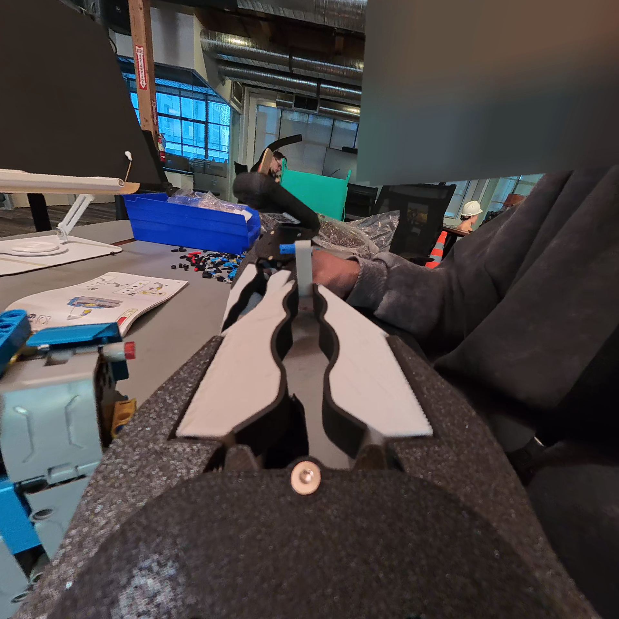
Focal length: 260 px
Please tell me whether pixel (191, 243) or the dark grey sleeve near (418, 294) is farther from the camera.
pixel (191, 243)
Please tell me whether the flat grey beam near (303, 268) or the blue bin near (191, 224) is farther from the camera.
the blue bin
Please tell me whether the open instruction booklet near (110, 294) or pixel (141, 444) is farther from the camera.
the open instruction booklet near (110, 294)
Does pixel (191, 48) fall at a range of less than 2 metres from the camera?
no
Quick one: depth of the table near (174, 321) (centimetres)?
34.0 centimetres
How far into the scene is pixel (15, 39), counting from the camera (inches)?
14.7 inches
